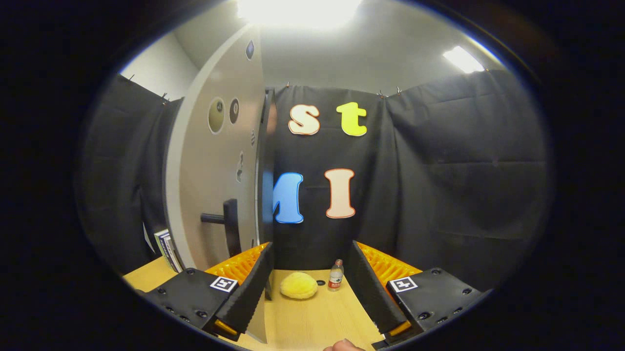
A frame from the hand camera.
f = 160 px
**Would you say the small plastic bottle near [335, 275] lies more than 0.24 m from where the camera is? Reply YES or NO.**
YES

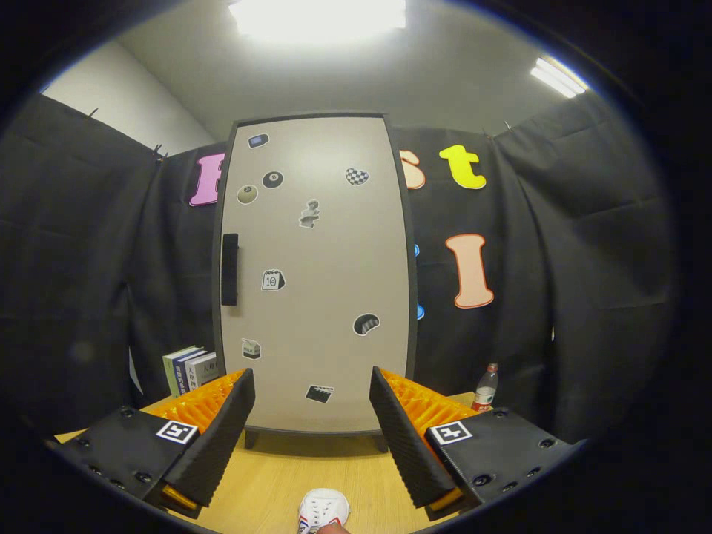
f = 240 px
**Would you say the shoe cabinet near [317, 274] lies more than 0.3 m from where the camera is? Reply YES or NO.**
YES

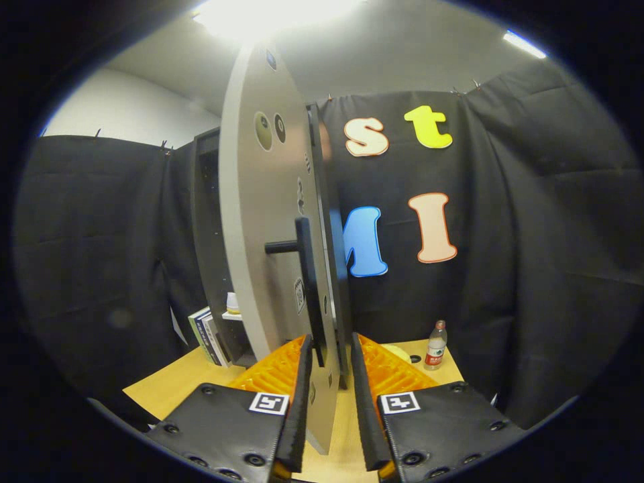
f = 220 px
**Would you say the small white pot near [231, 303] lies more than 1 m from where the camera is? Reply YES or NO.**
NO

